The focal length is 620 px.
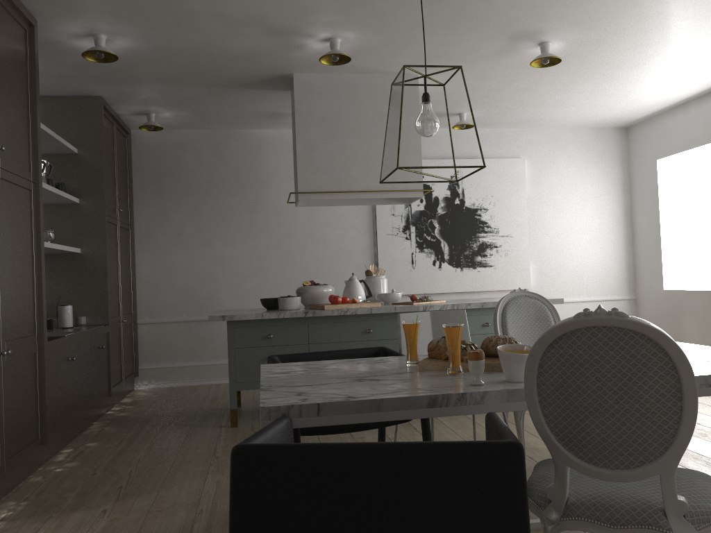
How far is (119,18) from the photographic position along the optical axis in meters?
3.33

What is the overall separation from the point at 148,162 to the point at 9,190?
2.84 m

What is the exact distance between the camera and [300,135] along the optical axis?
14.1ft

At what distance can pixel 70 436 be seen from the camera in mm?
3720

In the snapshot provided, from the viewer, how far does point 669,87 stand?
5.05 meters

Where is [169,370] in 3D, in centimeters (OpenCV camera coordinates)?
(-170, 95, 564)

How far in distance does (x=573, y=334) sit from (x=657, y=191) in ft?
17.4

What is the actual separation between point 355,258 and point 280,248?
0.73 meters

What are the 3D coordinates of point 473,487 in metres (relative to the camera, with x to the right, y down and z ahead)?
(0.22, 0.41, 1.14)

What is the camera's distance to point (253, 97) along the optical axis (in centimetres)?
483

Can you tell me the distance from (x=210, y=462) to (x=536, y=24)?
3.08m

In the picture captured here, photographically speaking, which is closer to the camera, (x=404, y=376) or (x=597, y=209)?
(x=404, y=376)

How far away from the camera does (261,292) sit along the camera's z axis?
5.81 metres

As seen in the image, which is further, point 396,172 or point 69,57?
point 396,172

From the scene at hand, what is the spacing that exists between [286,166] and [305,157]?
161 cm

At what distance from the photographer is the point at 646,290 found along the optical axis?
20.3 ft

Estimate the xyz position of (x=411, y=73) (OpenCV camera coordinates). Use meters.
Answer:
(0.40, -1.39, 4.43)

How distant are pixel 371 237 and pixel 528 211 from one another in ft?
5.40

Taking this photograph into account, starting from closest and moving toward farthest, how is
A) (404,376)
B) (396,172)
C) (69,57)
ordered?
(404,376) < (69,57) < (396,172)

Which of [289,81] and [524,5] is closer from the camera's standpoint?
[524,5]

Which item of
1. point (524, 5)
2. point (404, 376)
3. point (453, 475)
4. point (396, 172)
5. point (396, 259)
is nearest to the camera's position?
point (453, 475)

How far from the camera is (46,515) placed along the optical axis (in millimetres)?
2504

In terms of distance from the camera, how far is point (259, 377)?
3.95m
